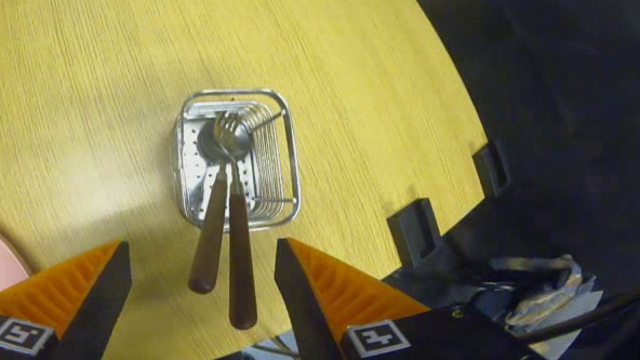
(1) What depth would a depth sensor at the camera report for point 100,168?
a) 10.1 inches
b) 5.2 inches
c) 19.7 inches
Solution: a
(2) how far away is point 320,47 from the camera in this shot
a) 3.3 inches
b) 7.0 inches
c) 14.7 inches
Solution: c
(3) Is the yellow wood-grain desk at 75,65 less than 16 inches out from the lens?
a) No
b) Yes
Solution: b
